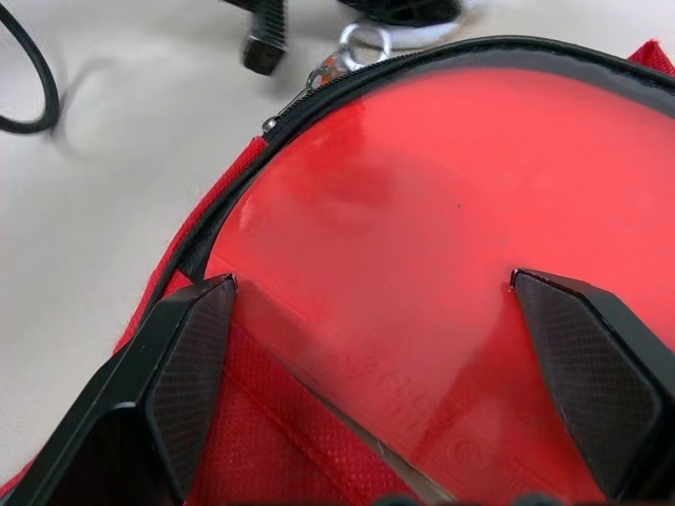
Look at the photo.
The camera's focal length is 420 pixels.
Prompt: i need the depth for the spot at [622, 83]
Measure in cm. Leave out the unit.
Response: 13.1

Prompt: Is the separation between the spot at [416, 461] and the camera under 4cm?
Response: no

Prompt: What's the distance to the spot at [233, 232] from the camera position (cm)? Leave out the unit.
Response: 11.1

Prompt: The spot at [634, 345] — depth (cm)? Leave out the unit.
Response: 6.4

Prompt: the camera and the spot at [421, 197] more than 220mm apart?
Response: no

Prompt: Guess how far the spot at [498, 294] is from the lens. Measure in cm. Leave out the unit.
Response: 10.3

